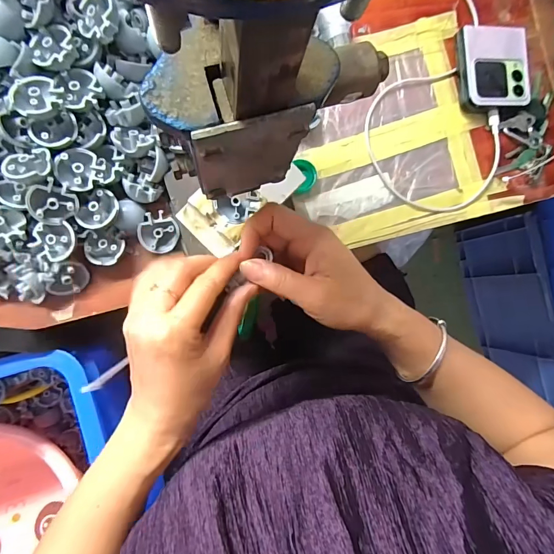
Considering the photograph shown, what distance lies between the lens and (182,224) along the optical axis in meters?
0.33

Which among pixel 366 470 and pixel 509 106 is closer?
pixel 366 470

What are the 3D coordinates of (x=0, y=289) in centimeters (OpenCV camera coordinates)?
(-24.8, 1.2, 33.2)

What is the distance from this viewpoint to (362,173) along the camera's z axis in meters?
0.40

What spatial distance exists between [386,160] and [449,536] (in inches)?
13.37

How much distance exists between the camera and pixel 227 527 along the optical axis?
0.716 ft

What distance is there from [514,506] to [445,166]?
1.093ft

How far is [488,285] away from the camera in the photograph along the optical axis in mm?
1074

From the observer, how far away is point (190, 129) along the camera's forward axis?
143 millimetres

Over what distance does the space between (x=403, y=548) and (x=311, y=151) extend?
342mm

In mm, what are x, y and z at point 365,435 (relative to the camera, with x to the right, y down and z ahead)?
(59, 106, 247)

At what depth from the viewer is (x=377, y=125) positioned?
0.40 m

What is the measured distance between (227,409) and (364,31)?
464 mm

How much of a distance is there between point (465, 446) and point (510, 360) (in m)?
1.03

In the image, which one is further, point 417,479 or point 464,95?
point 464,95

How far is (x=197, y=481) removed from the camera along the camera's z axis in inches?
9.73

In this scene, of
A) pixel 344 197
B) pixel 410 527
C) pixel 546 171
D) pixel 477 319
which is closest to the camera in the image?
pixel 410 527

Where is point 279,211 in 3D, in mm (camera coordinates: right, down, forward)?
(2, -46, 259)

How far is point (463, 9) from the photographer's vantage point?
42.8cm

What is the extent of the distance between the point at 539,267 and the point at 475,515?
2.987ft

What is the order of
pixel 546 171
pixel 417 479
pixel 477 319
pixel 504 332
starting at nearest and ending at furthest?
pixel 417 479, pixel 546 171, pixel 504 332, pixel 477 319

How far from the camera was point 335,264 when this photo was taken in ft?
0.85

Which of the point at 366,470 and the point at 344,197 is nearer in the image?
the point at 366,470
